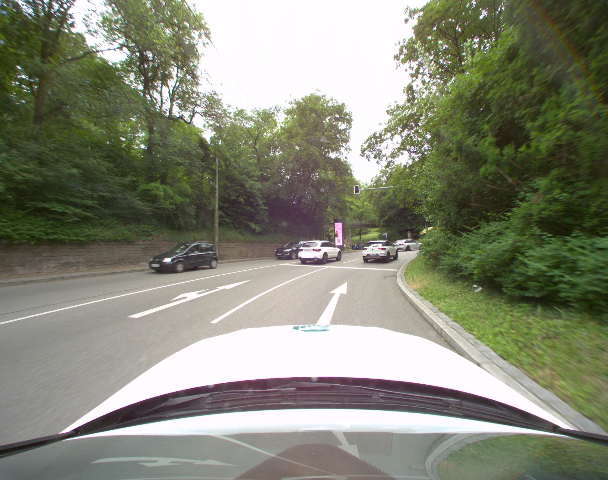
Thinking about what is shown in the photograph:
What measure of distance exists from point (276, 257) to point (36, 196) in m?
15.7

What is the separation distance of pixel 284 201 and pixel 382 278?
884 inches

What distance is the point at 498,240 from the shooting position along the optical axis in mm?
3937

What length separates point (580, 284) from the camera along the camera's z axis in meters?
2.60

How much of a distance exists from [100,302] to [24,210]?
10541 mm

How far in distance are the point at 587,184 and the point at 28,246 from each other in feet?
58.9

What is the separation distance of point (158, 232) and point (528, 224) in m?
19.3

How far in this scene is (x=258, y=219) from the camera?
25.1 metres

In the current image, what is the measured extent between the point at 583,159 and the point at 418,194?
500 cm

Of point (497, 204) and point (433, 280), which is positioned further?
point (433, 280)

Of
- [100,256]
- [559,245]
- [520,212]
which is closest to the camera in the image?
[559,245]

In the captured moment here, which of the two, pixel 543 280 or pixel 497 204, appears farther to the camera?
pixel 497 204

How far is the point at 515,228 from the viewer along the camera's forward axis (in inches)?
155

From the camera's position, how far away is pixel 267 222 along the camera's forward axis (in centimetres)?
2806

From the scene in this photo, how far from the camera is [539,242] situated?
368cm

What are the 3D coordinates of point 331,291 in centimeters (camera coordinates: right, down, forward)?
(72, 160, 699)

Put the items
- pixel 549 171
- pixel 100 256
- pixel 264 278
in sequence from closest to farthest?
pixel 549 171 < pixel 264 278 < pixel 100 256

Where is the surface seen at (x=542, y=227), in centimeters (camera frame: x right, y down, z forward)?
(392, -18, 381)

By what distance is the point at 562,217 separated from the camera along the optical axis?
3802mm

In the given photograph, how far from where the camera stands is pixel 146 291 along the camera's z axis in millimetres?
6733

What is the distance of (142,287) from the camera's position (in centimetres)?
722

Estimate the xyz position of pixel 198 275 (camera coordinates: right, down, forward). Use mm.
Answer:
(-4980, 1637, 10323)

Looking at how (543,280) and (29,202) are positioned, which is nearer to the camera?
(543,280)
